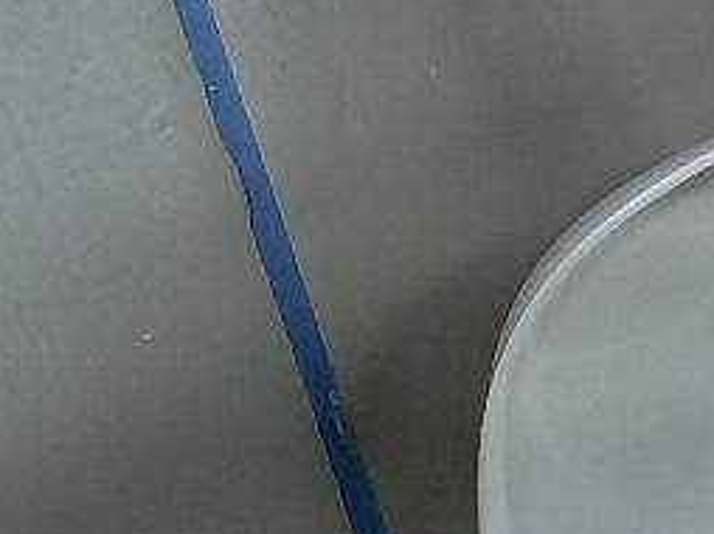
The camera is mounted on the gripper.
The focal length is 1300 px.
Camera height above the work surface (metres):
0.384
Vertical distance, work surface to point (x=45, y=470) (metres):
0.000
